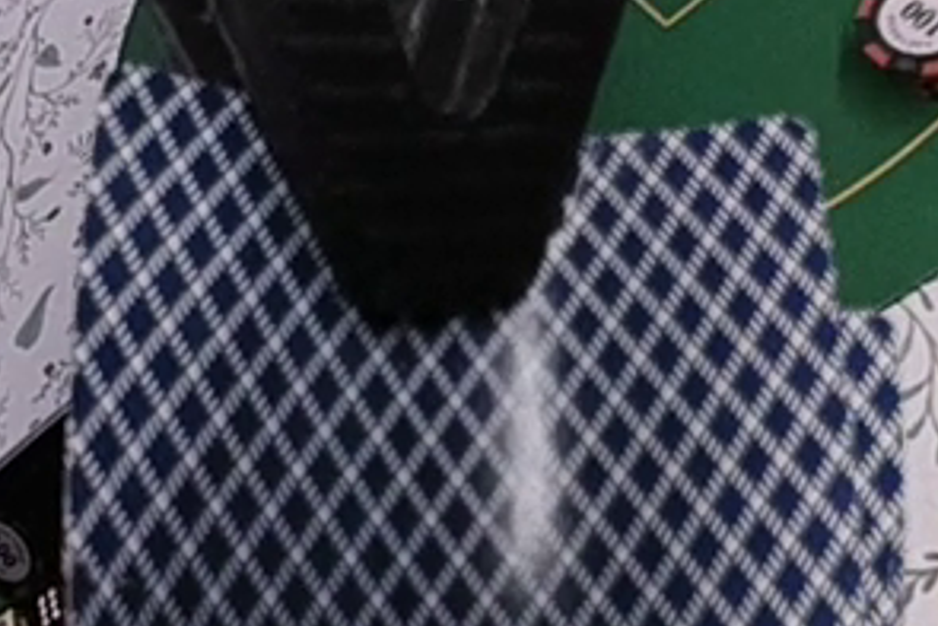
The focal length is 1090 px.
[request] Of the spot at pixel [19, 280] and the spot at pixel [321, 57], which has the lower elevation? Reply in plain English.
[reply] It's the spot at pixel [19, 280].
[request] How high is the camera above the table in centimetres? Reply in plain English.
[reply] It's 27 cm up.
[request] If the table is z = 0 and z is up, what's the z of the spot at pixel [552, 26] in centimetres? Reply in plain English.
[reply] Its height is 21 cm.
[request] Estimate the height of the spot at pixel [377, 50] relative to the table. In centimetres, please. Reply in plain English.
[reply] It's 22 cm up.
